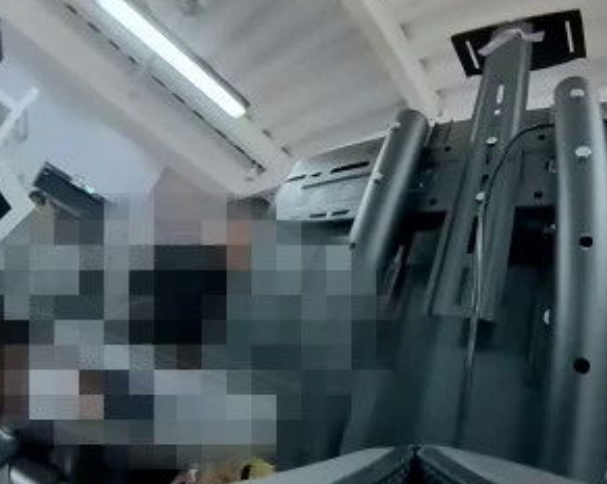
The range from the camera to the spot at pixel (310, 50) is 75 inches.
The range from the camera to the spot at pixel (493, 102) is 14 inches.
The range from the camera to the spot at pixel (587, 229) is 6 inches.
